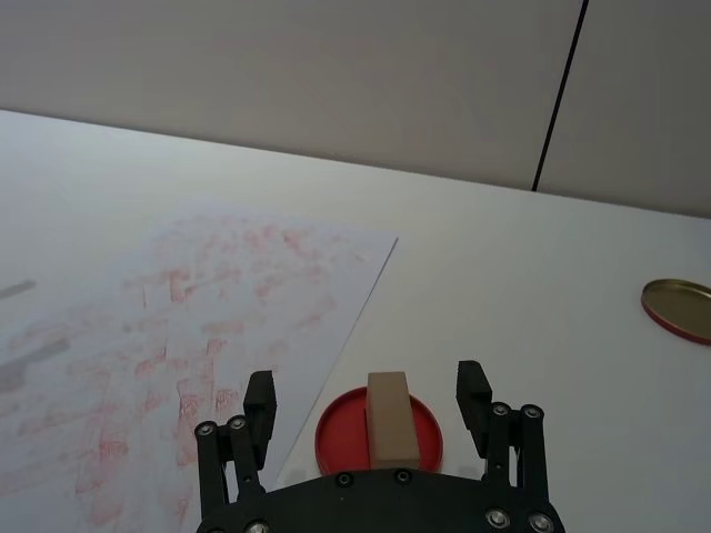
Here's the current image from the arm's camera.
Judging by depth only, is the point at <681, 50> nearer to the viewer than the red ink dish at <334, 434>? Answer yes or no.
no

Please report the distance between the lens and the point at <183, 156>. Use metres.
0.507 m

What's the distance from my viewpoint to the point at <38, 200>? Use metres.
0.409 m

